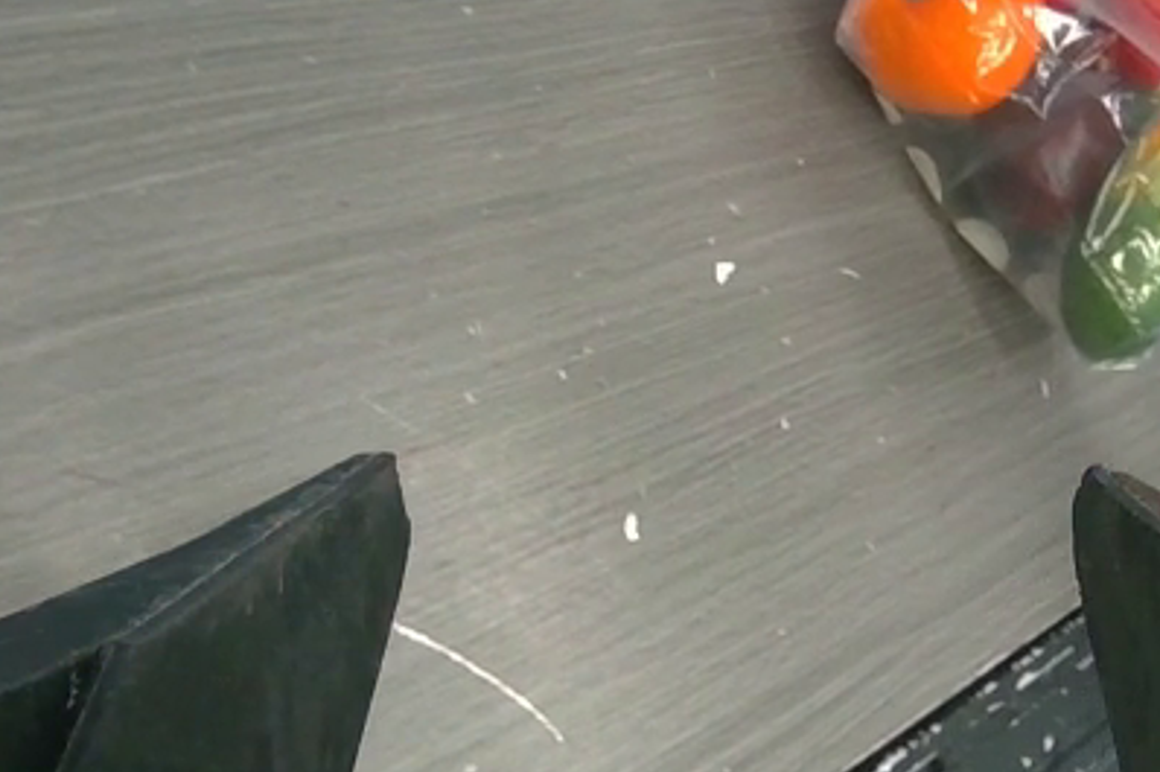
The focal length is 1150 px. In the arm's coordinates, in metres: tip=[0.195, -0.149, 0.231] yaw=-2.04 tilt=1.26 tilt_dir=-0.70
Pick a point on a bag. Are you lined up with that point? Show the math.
Bag: at (1076, 91)
Going straight down, the gripper lands at: (279, 596)
Error right in the picture ≈ 0.255 m
Error up in the picture ≈ 0.209 m
Picture right, in the arm's axes = (cos(yaw), sin(yaw)) = (cos(-2.04), sin(-2.04)) = (-0.452, -0.892)
Picture up, in the arm's axes = (-sin(yaw), cos(yaw)) = (0.892, -0.452)
Move = error right × picture right + error up × picture up = 0.255 × (-0.452, -0.892) + 0.209 × (0.892, -0.452) = (0.071, -0.322) m
Goal = tip + move = (0.195, -0.149) + (0.071, -0.322) = (0.266, -0.471) m
Length of the move = √(0.071² + (-0.322)²) = 0.330 m
Lined up (within 0.02 m)? 0.330 ≥ 0.02, so no
